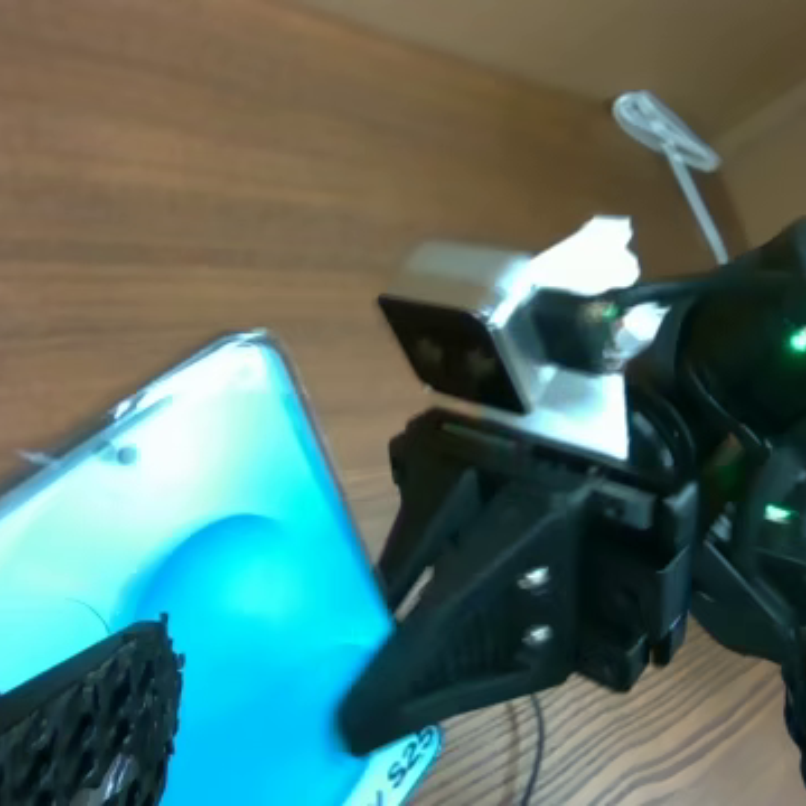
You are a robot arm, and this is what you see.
Q1. Gripper needs to go left or right to reach the phone? Use a full sentence.
A1. Compared with the jaws, the phone is off to the left.

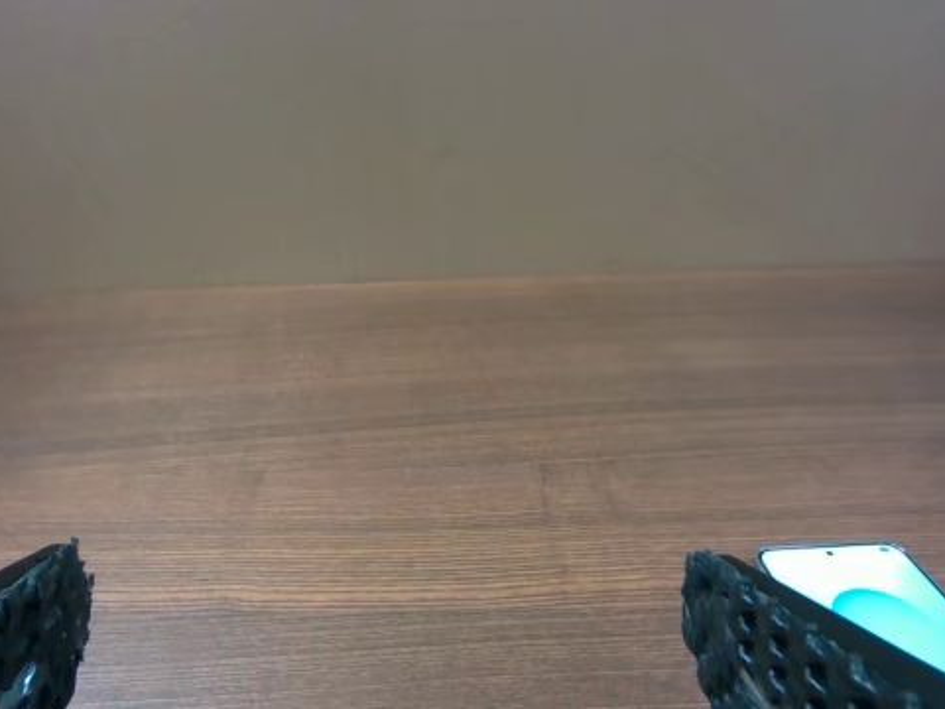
Q2. Gripper needs to go left or right to reach the phone? Use a full sentence.
A2. Compared with the jaws, the phone is off to the right.

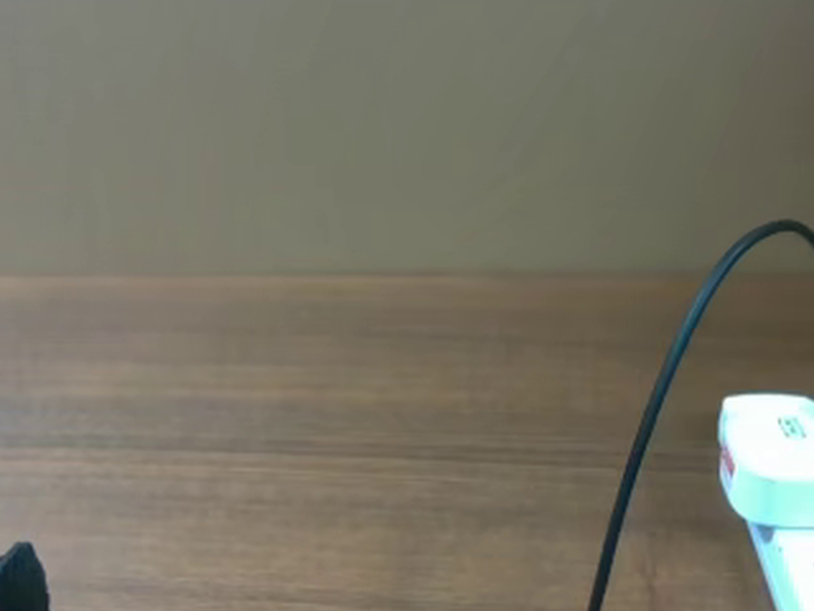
Q3. Gripper needs to go left or right to reach the white plug at (812, 474)? Use a full sentence.
A3. Compared with the jaws, the white plug at (812, 474) is off to the right.

